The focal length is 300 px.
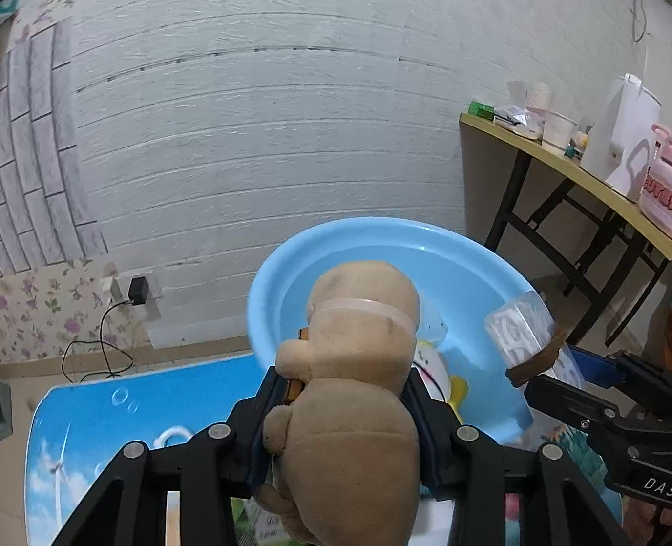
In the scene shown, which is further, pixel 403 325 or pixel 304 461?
pixel 403 325

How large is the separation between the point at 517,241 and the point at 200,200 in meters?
1.105

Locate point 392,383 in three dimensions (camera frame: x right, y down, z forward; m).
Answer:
(0.018, 0.035, 0.090)

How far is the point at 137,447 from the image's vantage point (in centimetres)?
6.3

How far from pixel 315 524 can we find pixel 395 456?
2.9 cm

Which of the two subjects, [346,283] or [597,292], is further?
[597,292]

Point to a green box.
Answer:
(271, 532)

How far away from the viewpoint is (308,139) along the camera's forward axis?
58.8cm

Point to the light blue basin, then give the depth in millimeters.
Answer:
(461, 258), 304 millimeters

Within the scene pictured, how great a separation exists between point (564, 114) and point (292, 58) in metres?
0.884

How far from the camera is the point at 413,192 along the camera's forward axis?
74.7 centimetres

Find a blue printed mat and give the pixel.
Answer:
(95, 434)

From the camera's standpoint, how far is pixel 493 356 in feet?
0.844

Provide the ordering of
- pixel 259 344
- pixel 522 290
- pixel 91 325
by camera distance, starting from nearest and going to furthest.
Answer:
pixel 259 344 → pixel 522 290 → pixel 91 325

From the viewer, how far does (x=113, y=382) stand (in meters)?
0.230

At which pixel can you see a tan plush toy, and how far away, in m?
(354, 409), 0.075 m

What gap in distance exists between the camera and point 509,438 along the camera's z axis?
12.9 centimetres

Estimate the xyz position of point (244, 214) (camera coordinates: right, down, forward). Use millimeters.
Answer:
(-205, -135, 650)

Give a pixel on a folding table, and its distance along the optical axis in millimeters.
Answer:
(580,175), 366 millimeters

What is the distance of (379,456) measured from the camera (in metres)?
0.066

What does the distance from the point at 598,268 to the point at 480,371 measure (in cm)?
157.1

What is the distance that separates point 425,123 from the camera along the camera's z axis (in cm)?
63.1
